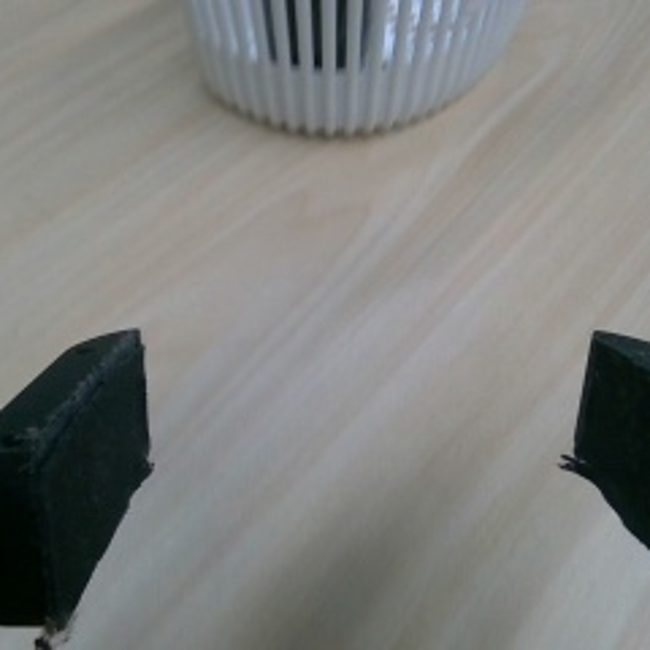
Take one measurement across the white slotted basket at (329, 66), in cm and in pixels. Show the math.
True size ≈ 11.1 cm
Edge pixels: (201, 67), (488, 67)
Size in pixels = 488 - 201 = 287 px
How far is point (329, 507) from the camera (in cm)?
15.5
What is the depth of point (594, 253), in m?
0.196
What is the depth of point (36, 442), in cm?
6.6
